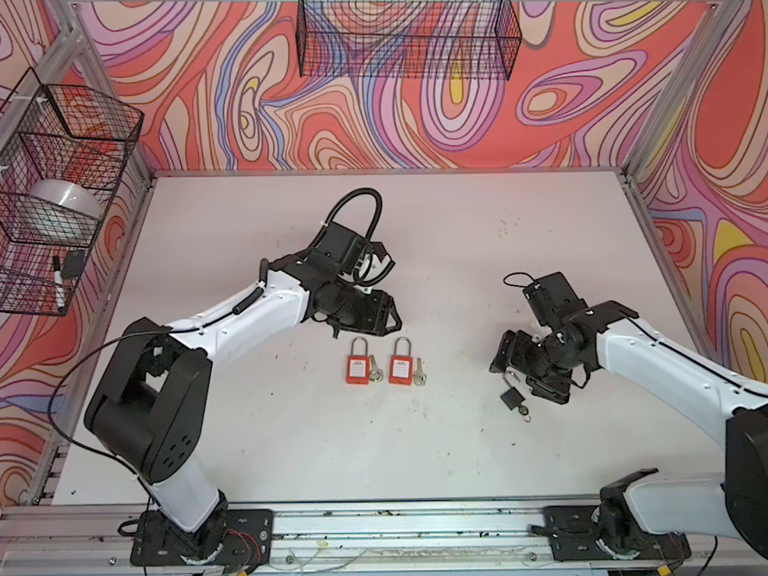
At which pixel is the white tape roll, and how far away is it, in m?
(53, 209), 0.704 m
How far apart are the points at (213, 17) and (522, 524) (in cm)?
102.7
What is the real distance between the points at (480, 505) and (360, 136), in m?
0.789
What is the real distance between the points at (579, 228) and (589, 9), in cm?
45.4
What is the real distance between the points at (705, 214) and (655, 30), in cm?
38.1
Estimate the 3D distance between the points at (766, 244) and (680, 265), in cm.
26.2
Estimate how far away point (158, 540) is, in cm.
73.5
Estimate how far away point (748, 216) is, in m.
0.903
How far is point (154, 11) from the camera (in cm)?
96.9
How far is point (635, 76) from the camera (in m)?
1.100
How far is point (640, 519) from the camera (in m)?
0.628
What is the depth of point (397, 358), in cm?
91.9
